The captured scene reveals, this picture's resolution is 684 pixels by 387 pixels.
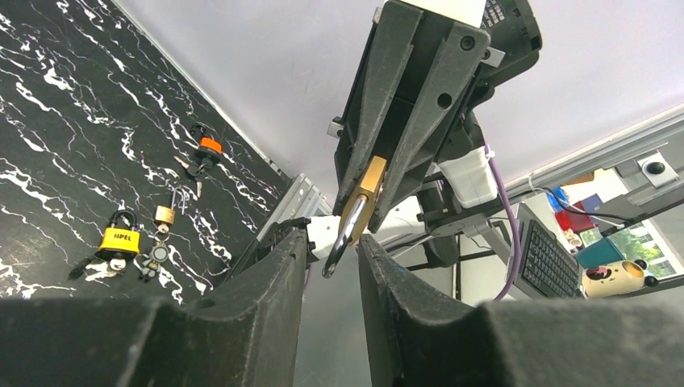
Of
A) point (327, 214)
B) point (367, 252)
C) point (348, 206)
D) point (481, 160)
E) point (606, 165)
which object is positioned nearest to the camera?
point (367, 252)

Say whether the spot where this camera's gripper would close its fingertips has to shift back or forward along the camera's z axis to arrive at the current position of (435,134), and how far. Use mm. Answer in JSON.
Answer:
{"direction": "forward", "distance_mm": 69}

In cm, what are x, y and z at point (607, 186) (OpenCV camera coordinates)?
(235.0, -8.9, 297.2)

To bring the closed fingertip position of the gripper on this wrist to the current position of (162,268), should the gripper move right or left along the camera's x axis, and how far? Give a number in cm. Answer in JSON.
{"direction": "left", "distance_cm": 26.9}

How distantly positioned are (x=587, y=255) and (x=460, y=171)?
110.44 inches

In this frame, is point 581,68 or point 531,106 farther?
point 531,106

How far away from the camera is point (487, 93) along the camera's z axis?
30.1 centimetres

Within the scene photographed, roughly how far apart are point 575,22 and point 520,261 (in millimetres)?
429

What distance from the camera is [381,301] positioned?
80 millimetres

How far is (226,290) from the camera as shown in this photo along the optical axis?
3.29 inches

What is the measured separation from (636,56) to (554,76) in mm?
118

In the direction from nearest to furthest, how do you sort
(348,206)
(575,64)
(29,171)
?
(348,206) → (29,171) → (575,64)

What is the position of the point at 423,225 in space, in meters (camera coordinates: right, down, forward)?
(0.142, 0.046, 0.563)

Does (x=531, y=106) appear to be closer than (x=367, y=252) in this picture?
No

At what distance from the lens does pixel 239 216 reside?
70.3cm

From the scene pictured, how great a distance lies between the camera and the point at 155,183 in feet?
1.956

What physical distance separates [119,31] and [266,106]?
0.318m

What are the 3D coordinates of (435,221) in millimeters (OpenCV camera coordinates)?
(157, 38, 551)

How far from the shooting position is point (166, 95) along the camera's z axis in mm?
699

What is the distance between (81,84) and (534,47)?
2.165ft

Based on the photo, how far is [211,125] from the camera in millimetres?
757

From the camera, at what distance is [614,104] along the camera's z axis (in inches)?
24.53

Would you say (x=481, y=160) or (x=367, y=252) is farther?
(x=481, y=160)

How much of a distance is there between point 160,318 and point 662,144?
33.15 inches

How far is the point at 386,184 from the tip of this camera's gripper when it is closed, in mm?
46

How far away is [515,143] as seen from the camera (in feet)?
2.336

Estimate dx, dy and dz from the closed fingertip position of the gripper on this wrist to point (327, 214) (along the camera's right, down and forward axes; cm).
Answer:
(-1.8, 2.7, 77.4)
